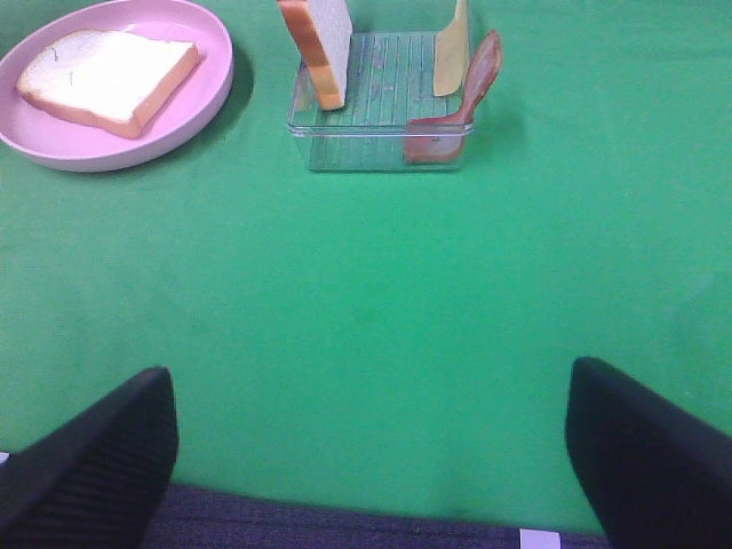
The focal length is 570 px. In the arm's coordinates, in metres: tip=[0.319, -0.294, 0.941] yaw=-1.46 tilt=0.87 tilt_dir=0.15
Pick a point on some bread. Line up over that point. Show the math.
Bread: at (105, 79)
Spot straight below the gripper: (373, 504)
Offset right in the image ≈ -0.217 m
Offset up in the image ≈ 0.324 m
Image right, in the arm's axes = (cos(yaw), sin(yaw)) = (cos(-1.46), sin(-1.46)) = (0.111, -0.994)
Image up, in the arm's axes = (-sin(yaw), cos(yaw)) = (0.994, 0.111)
Move = offset right × image right + offset up × image up = -0.217 × (0.111, -0.994) + 0.324 × (0.994, 0.111) = (0.298, 0.252) m
New position = tip + move = (0.319, -0.294) + (0.298, 0.252) = (0.617, -0.042) m
Length of the move = √(0.298² + 0.252²) = 0.390 m
Already lined up (within 0.02 m)? 0.390 ≥ 0.02, so no
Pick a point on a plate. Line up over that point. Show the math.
Plate: at (57, 143)
Spot straight below the gripper: (373, 504)
Offset right in the image ≈ -0.252 m
Offset up in the image ≈ 0.274 m
Image right, in the arm's axes = (cos(yaw), sin(yaw)) = (cos(-1.46), sin(-1.46)) = (0.111, -0.994)
Image up, in the arm's axes = (-sin(yaw), cos(yaw)) = (0.994, 0.111)
Move = offset right × image right + offset up × image up = -0.252 × (0.111, -0.994) + 0.274 × (0.994, 0.111) = (0.244, 0.281) m
New position = tip + move = (0.319, -0.294) + (0.244, 0.281) = (0.563, -0.013) m
Length of the move = √(0.244² + 0.281²) = 0.372 m
Already lined up (within 0.02 m)? 0.372 ≥ 0.02, so no
